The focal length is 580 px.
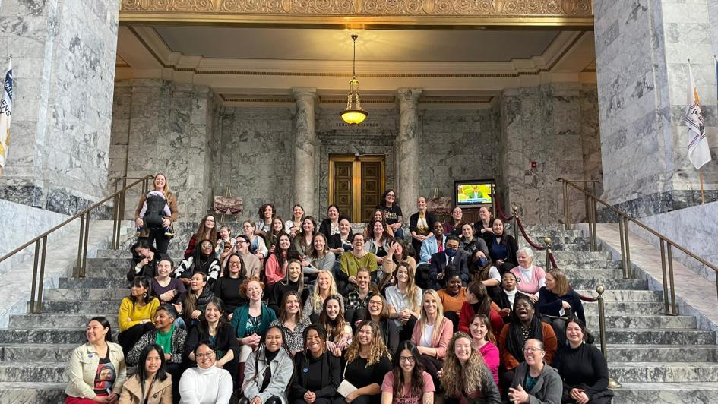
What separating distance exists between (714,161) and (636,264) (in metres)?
2.13

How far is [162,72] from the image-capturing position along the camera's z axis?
51.5 feet

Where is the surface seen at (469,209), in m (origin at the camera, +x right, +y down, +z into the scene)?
(3.18, 0.21, 16.52)

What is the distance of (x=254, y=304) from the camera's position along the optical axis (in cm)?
563

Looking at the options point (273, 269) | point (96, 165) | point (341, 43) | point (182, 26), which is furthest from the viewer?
point (341, 43)

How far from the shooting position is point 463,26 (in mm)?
12031

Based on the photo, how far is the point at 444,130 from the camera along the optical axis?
58.5ft

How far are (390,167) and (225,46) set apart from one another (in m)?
6.01

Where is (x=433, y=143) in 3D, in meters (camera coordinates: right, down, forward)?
(2.29, -1.79, 17.77)

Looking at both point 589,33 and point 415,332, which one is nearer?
point 415,332

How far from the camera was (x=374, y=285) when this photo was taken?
6.28 meters

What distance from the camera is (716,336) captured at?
6164 millimetres

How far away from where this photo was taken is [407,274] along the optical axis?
19.4 feet

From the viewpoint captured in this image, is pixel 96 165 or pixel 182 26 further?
pixel 182 26

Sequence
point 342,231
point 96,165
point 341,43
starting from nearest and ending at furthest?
1. point 342,231
2. point 96,165
3. point 341,43

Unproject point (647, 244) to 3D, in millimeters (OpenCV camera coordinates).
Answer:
(4211, 626, 8414)

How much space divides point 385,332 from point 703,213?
15.3 ft

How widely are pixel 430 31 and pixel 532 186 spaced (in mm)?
5142

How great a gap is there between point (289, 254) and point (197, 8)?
7.32 m

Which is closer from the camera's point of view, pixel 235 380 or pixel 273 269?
pixel 235 380

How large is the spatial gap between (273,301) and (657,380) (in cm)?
386

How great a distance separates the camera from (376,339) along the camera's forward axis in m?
5.00

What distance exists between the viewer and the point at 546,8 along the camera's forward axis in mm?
11984
